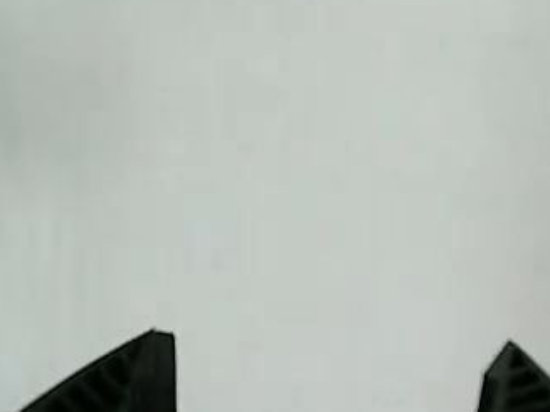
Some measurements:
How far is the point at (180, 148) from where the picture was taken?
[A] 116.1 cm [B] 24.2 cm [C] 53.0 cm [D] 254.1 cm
[B]
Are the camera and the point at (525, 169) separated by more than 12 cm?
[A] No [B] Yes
[B]
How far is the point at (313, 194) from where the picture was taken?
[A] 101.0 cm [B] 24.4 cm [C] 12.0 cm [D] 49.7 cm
[B]
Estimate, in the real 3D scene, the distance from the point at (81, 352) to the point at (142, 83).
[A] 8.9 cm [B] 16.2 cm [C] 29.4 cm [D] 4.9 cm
[A]
